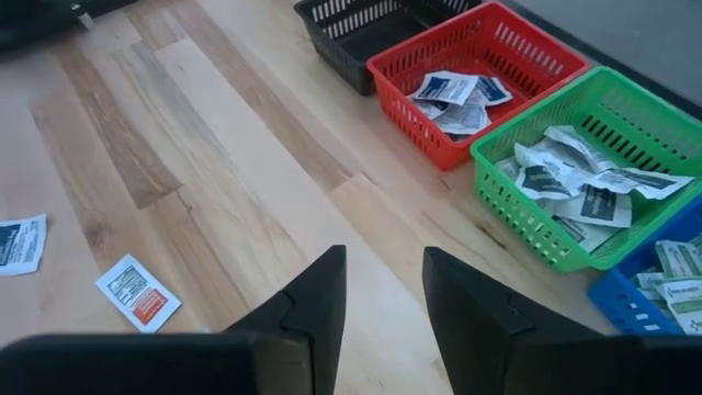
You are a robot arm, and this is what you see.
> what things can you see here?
there are black, red, green and blue plastic baskets, small printed packets in some of them and on the wooden surface, and a black gripper.
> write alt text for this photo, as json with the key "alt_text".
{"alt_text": "a black gripper above a wooden surface with small packets and a row of colourful plastic baskets"}
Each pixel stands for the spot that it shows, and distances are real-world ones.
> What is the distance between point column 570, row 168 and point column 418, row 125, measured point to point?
~122 mm.
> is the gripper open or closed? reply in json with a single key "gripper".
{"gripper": "open"}
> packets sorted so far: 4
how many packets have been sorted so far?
4 packets have been sorted so far.
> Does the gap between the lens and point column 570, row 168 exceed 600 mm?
Nope.
